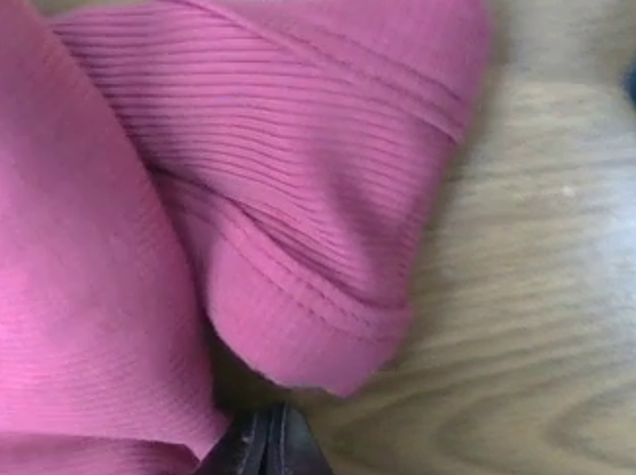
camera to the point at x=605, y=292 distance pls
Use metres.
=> About 0.125 metres.
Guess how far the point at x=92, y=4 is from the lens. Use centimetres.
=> About 13.8 centimetres.
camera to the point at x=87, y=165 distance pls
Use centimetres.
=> About 11.4 centimetres.
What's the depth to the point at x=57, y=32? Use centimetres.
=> About 12.4 centimetres.
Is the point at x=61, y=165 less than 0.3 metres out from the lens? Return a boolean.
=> True
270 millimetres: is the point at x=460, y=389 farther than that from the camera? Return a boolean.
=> False
